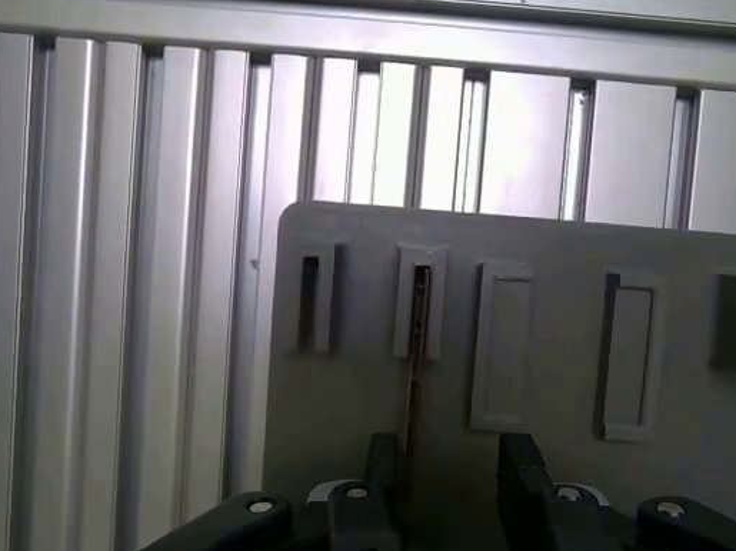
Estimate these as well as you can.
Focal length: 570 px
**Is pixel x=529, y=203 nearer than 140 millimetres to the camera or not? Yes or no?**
No.

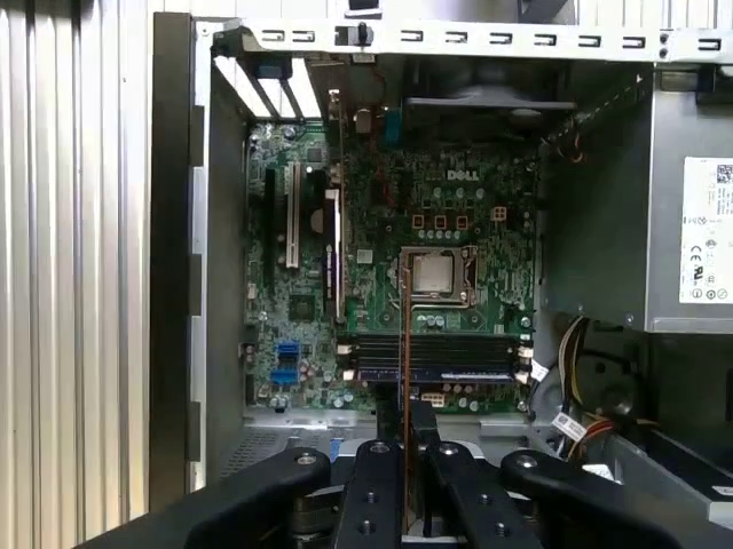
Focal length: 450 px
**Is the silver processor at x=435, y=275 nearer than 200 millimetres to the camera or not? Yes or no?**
No.

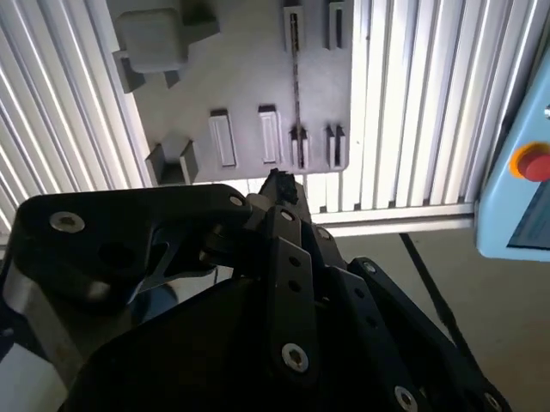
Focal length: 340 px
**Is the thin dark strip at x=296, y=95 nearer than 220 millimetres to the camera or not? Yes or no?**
No.

